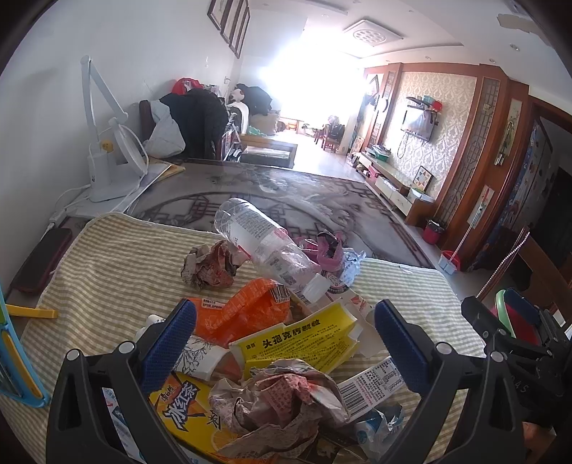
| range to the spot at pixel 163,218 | 38.5 cm. |
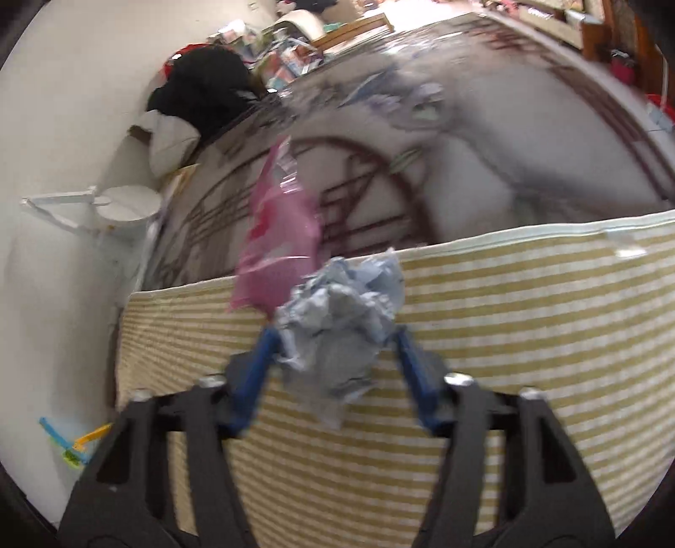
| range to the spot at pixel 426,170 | 16.0 cm. |
